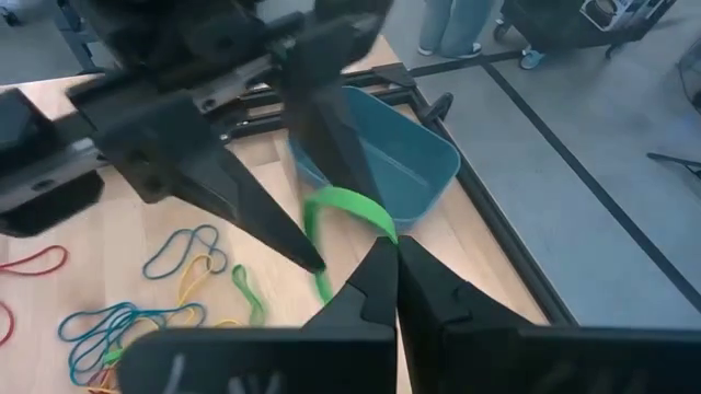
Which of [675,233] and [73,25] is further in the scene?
[675,233]

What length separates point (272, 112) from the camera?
53.9 centimetres

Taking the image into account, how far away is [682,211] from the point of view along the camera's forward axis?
1.632 m

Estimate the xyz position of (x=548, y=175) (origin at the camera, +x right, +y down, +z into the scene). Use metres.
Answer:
(0.919, -0.092, 1.640)

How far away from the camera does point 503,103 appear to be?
73.34 inches

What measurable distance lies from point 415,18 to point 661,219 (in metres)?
1.653

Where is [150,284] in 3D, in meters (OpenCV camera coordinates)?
(-0.225, 0.100, 0.400)

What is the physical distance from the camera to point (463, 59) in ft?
6.572

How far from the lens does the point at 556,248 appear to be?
1.444 meters

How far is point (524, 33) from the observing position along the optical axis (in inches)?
80.18

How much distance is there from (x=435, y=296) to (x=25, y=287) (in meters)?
0.487

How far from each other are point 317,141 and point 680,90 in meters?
2.900

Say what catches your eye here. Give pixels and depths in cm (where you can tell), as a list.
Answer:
- bin (386, 163): 53.3 cm
- green rubber band (348, 208)

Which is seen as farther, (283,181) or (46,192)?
(283,181)

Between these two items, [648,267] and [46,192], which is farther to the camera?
[648,267]

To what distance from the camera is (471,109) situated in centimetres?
180.3

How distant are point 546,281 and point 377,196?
40.3 cm

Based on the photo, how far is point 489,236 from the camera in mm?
491
